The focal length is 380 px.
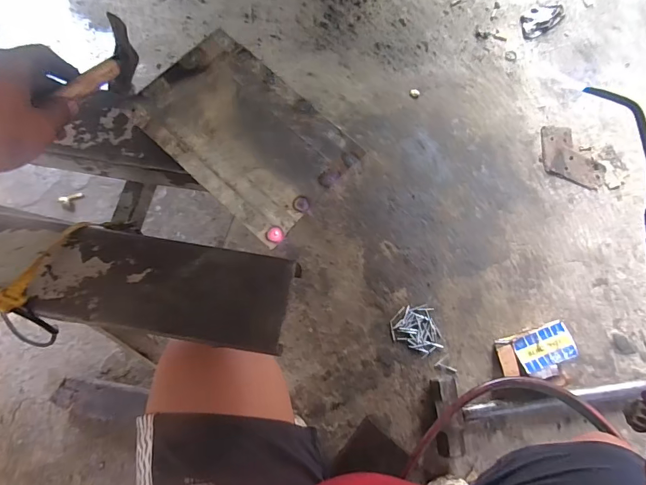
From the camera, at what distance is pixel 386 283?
88.8cm

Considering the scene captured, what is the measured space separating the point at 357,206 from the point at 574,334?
57.3 centimetres

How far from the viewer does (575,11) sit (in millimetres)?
1015

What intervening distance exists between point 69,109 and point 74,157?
104 millimetres

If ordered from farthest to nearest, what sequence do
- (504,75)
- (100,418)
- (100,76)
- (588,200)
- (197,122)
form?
(504,75) → (588,200) → (100,418) → (197,122) → (100,76)

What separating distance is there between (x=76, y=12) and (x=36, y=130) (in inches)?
44.09

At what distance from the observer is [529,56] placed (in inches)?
39.34

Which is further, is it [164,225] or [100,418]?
[164,225]

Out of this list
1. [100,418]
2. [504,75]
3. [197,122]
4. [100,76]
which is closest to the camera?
[100,76]

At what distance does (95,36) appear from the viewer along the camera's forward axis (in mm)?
1131

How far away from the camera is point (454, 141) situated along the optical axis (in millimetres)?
967

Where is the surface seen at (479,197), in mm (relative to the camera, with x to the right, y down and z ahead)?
(387, -111, 914)

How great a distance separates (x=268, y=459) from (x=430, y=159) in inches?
30.16

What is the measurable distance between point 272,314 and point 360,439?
518mm

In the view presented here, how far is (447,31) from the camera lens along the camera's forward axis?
104.7cm

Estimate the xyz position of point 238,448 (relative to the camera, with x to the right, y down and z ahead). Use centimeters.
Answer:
(-9.6, 23.5, 45.0)

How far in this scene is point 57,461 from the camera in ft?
2.648

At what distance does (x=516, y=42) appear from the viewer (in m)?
1.016

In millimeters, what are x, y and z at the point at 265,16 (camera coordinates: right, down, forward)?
(-166, -664, 1103)

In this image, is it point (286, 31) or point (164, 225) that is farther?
point (286, 31)

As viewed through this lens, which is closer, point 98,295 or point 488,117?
point 98,295

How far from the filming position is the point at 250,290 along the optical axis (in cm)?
39.5

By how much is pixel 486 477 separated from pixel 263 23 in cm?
119.6
